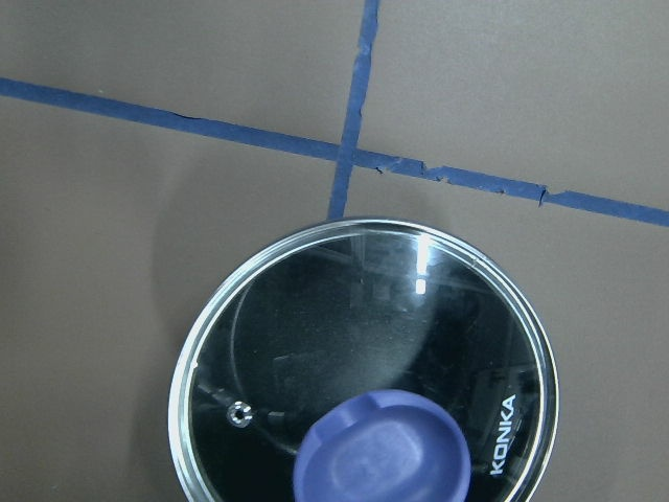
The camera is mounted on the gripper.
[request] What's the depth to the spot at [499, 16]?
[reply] 0.289 metres.
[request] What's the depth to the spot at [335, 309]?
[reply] 0.225 metres.
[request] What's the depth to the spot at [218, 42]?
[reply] 0.280 metres.
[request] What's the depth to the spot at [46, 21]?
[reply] 0.272 metres.
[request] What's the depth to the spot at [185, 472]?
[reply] 0.213 metres.
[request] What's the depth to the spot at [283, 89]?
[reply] 0.286 metres.
